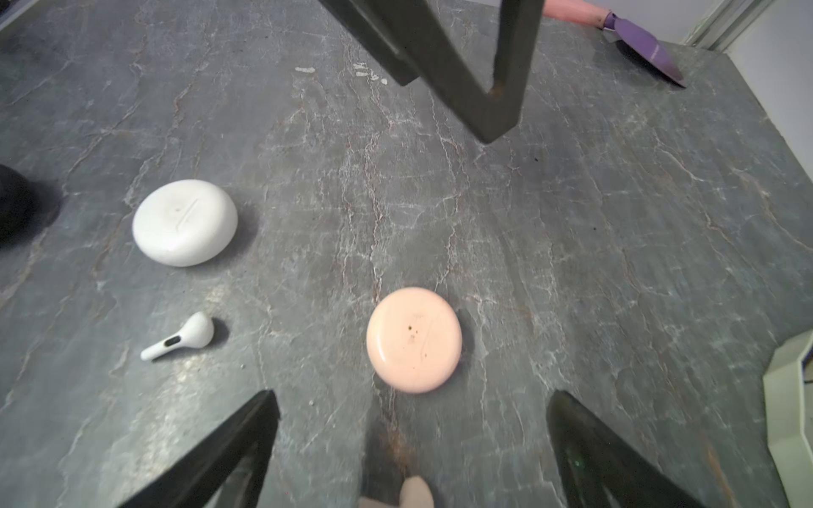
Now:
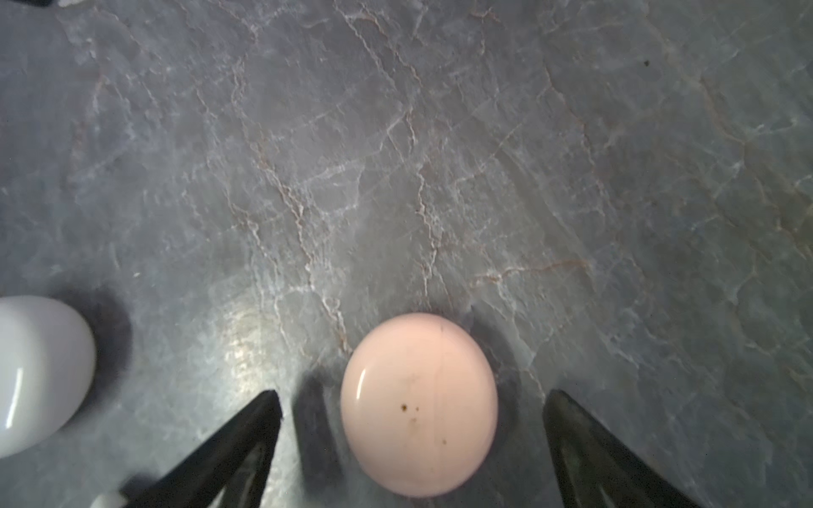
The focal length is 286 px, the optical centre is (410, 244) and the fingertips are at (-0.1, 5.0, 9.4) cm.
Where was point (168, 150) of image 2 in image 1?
[320, 156]
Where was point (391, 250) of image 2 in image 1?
[423, 259]
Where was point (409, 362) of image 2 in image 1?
[420, 307]
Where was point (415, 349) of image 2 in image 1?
[425, 302]
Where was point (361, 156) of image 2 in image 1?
[424, 205]
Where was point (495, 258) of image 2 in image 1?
[481, 290]
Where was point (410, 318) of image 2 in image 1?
[426, 290]
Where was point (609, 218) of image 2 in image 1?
[553, 297]
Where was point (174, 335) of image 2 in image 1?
[279, 248]
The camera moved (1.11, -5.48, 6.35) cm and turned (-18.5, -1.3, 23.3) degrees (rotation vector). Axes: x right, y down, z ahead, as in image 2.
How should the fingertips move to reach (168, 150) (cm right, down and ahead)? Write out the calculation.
Same point in image 1: (320, 156)
Lens distortion: small
Without the rotation = (320, 156) rotated by (18.5, 1.3, -23.3) degrees = (263, 95)
Disparity in x = 263 - 168 = 95 px
Pixels from centre = 263 - 410 = -147 px
Depth = (focal length × move right - pixels from centre × move ahead) / disparity = (286 × 1.11 - (-147) × 6.35) / 95 = (317.46 - (-933.45)) / 95 = 1250.91 / 95 = 13.2 cm
Right of the camera ≈ -11.2 cm
Down from the camera ≈ -4.0 cm
Offset = (right, down, depth) - fingertips = (-11.2, -4.0, 13.2) - (-0.1, 5.0, 9.4) = (-11.1, -9.0, 3.8) cm
Would closing now pinch that exact spot? no
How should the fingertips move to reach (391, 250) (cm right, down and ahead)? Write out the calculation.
Same point in image 1: (423, 259)
Lens distortion: small
Without the rotation = (423, 259) rotated by (18.5, 1.3, -23.3) degrees = (416, 159)
Disparity in y = 159 - 250 = -91 px
Pixels from centre = 159 - 244 = -85 px
Depth = (focal length × move down - pixels from centre × move ahead) / disparity = (286 × (-5.48) - (-85) × 6.35) / (-91) = (-1567.28 - (-539.75)) / (-91) = -1027.53 / (-91) = 11.3 cm
Right of the camera = (x - centre x) × depth / focal length = (391 - 410) × 11.3 / 286 = -0.8 cm
Down from the camera = (y - centre y) × depth / focal length = (250 - 244) × 11.3 / 286 = 0.2 cm
Offset = (right, down, depth) - fingertips = (-0.8, 0.2, 11.3) - (-0.1, 5.0, 9.4) = (-0.7, -4.8, 1.9) cm
Would closing now pinch that exact spot? no
